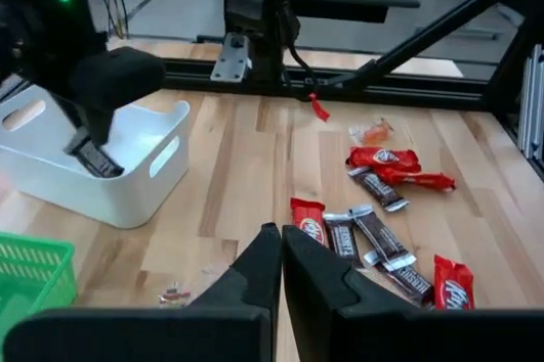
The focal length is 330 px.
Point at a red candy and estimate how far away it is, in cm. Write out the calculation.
Position in the image: (454, 276)
Edges: (434, 282), (472, 282)
Apparent span = 472 - 434 = 38 px
Real span ≈ 3.5 cm
Depth = focal length * real span / apparent span = 330 * 3.5 / 38 = 30.4 cm
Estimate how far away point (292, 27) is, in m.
0.468
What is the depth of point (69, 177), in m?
0.296
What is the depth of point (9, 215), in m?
0.349
